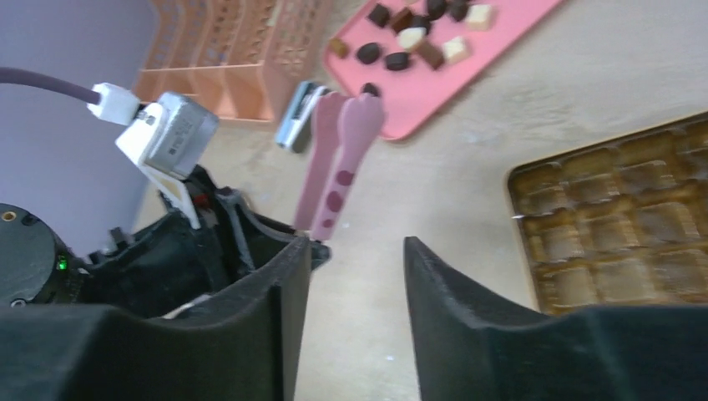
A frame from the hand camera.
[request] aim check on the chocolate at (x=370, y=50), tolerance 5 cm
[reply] Nope.
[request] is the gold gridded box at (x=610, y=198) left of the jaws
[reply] Nope.
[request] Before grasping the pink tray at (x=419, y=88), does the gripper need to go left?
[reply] Nope.
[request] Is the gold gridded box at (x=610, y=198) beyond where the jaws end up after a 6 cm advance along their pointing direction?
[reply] Yep.
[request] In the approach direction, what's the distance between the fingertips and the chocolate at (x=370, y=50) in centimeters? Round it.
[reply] Something like 39 cm.
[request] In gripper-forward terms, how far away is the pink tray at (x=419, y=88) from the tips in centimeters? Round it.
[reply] Looks like 32 cm.
